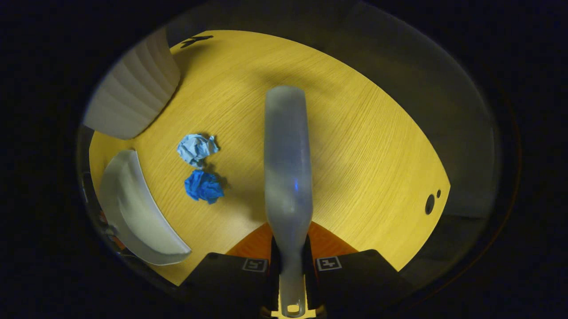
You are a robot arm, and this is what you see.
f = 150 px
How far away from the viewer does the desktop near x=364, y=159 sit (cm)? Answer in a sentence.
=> The desktop near x=364, y=159 has a depth from the camera of 17.0 cm.
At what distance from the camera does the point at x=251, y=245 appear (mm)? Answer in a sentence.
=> In this image, the depth of the point at x=251, y=245 is roughly 82 mm.
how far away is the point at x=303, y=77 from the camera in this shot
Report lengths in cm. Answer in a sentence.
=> The range from the camera to the point at x=303, y=77 is 17.7 cm.
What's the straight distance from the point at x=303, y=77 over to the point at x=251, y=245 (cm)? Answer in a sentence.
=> The point at x=303, y=77 and the point at x=251, y=245 are 23.9 cm apart.
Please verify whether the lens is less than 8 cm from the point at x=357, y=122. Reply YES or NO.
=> NO
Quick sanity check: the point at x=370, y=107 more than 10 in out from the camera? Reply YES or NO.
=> NO
